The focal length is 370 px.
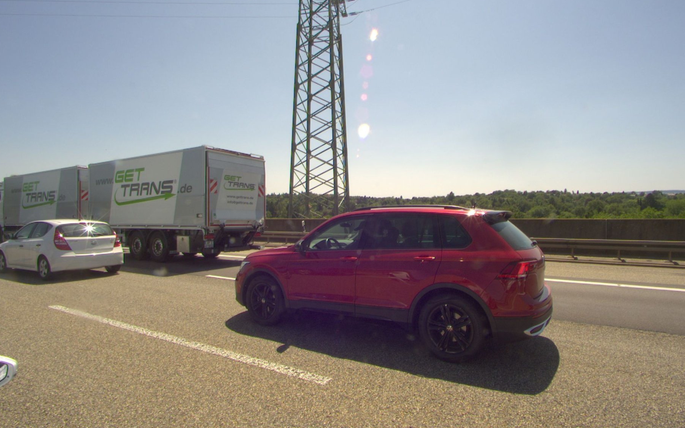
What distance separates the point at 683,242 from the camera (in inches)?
441

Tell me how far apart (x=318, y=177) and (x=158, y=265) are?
41981 mm

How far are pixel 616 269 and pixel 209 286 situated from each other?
11.6m

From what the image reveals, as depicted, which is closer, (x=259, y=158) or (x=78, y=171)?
(x=259, y=158)

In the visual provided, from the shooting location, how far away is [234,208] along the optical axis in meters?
12.3

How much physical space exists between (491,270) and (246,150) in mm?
10574

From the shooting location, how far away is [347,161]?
171 feet

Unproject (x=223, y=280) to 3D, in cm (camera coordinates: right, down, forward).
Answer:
(-294, 158, 920)

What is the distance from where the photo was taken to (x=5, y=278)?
9353 mm

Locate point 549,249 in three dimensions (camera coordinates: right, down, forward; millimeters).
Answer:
(7969, 1327, 14176)

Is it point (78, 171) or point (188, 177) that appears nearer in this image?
point (188, 177)

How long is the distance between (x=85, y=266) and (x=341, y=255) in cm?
807

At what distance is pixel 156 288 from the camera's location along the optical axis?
8139 mm

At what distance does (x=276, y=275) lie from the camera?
5095 millimetres

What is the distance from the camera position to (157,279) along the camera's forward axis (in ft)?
30.4

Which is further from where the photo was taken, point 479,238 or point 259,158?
point 259,158

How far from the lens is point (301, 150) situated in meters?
47.9

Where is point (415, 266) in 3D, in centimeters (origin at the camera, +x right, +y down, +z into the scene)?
(81, 55, 410)

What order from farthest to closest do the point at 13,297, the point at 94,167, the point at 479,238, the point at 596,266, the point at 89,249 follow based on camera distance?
the point at 94,167, the point at 596,266, the point at 89,249, the point at 13,297, the point at 479,238

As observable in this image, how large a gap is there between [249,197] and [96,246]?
4632mm

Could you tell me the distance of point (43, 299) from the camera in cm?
702

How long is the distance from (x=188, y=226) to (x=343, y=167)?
125ft

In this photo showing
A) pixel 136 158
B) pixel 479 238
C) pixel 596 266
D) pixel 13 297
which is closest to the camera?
pixel 479 238
